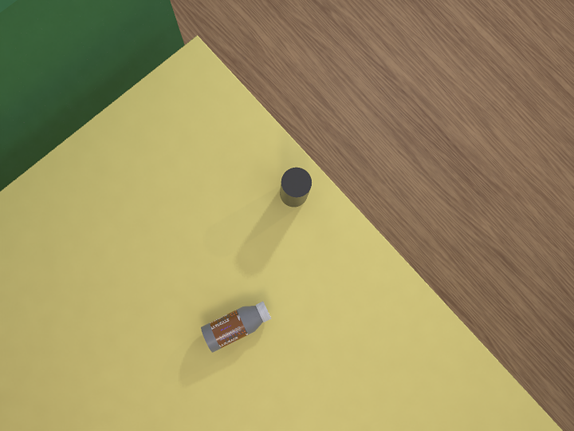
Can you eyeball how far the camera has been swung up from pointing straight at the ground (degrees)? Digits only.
10
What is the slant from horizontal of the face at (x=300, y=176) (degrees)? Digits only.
0
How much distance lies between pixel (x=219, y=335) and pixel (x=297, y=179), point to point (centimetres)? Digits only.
26
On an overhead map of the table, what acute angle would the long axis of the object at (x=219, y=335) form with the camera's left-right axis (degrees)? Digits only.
26
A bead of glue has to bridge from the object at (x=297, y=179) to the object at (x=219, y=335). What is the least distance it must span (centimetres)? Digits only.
16
